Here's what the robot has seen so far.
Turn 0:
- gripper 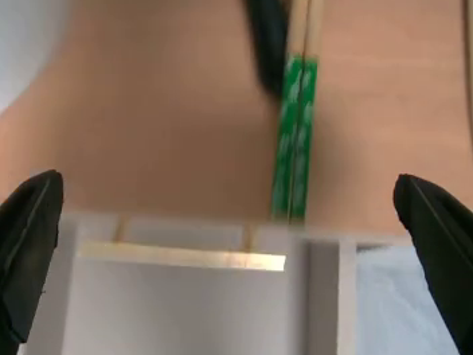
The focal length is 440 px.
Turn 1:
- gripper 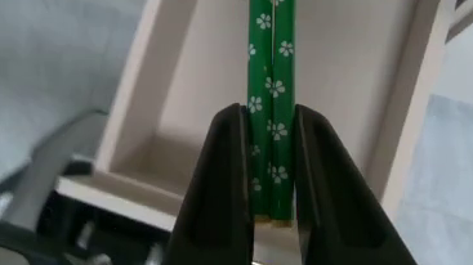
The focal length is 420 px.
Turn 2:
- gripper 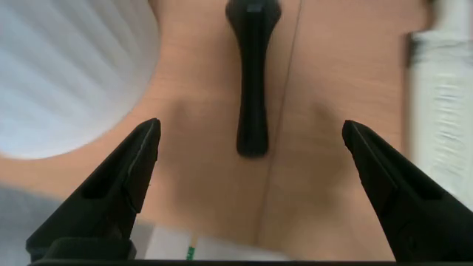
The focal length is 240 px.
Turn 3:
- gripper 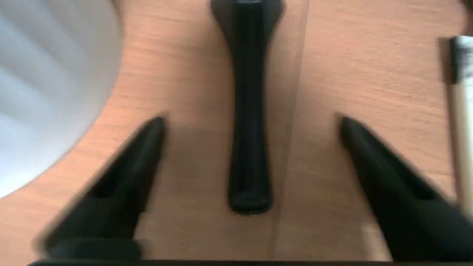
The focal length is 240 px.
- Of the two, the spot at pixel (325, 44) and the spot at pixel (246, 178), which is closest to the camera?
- The spot at pixel (246, 178).
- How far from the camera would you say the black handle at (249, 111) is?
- About 0.13 m.
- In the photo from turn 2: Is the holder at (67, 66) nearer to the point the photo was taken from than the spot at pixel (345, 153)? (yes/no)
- Yes.
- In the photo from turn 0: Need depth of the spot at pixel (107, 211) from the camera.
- About 0.21 m.
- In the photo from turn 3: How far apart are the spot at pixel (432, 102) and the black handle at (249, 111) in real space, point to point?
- About 0.11 m.
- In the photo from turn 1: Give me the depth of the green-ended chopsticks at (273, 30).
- About 0.14 m.
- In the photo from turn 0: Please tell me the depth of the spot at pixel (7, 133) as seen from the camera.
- About 0.21 m.
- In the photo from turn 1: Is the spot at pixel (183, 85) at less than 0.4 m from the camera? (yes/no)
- No.
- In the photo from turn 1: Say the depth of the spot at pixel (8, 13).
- About 1.07 m.
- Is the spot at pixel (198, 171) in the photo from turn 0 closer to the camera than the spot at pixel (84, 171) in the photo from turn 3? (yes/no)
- No.
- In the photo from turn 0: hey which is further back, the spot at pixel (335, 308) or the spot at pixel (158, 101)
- The spot at pixel (335, 308).
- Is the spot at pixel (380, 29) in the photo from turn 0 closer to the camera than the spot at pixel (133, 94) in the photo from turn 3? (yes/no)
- No.
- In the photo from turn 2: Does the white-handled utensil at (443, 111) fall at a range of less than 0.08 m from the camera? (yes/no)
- No.
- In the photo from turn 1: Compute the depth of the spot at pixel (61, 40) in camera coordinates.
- About 1.05 m.
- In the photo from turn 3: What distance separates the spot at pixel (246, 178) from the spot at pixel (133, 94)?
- About 0.08 m.
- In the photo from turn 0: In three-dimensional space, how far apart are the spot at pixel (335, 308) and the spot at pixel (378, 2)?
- About 0.34 m.
